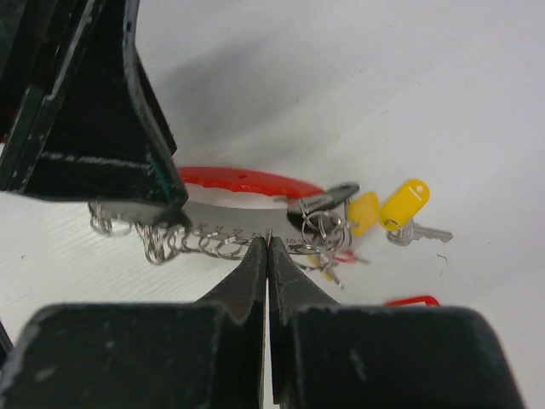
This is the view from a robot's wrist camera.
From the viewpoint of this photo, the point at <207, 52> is 26.0 cm away.
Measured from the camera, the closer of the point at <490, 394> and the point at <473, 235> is the point at <490, 394>.
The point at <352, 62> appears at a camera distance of 26.7 cm.
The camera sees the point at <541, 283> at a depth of 26.2 cm.
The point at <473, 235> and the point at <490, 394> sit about 27.2 cm from each other.
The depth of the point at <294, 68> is 26.3 cm.
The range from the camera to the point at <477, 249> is 26.1 cm.
